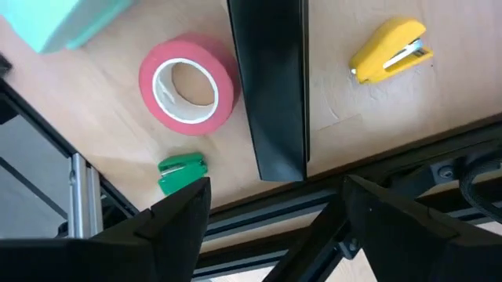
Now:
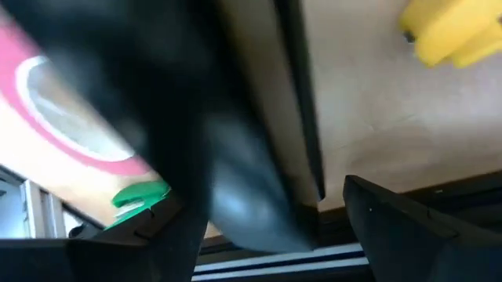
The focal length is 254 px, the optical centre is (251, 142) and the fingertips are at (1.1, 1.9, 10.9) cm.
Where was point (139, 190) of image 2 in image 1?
[180, 158]
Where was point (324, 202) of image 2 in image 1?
[309, 169]
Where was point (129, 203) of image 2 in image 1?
[172, 167]
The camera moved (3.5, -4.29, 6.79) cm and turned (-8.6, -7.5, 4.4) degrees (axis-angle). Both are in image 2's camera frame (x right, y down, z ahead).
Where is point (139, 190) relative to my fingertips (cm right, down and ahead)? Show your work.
Match in image 1: (180, 158)
Lens distortion: small
With the camera's turn undone = (180, 158) rotated by (8.6, 7.5, -4.4) degrees = (215, 124)
Shift in x = 215 − 139 = 76 px
Pixels from centre = 215 − 251 = -36 px
Depth = (focal length × move right − pixels from centre × move ahead) ÷ shift = (254 × 3.5 − (-36) × 6.79) ÷ 76 = (889 − (-244.44)) ÷ 76 = 1133.44 ÷ 76 = 14.9 cm
Right of the camera = (x − centre x) × depth ÷ focal length = (139 − 251) × 14.9 ÷ 254 = -6.6 cm
Down from the camera = (y − centre y) × depth ÷ focal length = (190 − 142) × 14.9 ÷ 254 = 2.8 cm
From the fingertips = (right, down, depth) − fingertips = (-6.6, 2.8, 14.9) − (1.1, 1.9, 10.9) = (-7.7, 0.9, 4.0) cm
Would closing now pinch that exact spot? no
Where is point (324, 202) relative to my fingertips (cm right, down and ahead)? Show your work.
Match in image 1: (309, 169)
Lens distortion: small
With the camera's turn undone = (309, 169) rotated by (8.6, 7.5, -4.4) degrees = (346, 125)
Shift in y = 125 − 202 = -77 px
Pixels from centre = 125 − 142 = -17 px
Depth = (focal length × move down − pixels from centre × move ahead) ÷ shift = (254 × (-4.29) − (-17) × 6.79) ÷ (-77) = (-1089.66 − (-115.43)) ÷ (-77) = -974.23 ÷ (-77) = 12.7 cm
Right of the camera = (x − centre x) × depth ÷ focal length = (324 − 251) × 12.7 ÷ 254 = 3.6 cm
Down from the camera = (y − centre y) × depth ÷ focal length = (202 − 142) × 12.7 ÷ 254 = 3.0 cm
From the fingertips = (right, down, depth) − fingertips = (3.6, 3.0, 12.7) − (1.1, 1.9, 10.9) = (2.5, 1.1, 1.8) cm
Would closing now pinch that exact spot? maybe
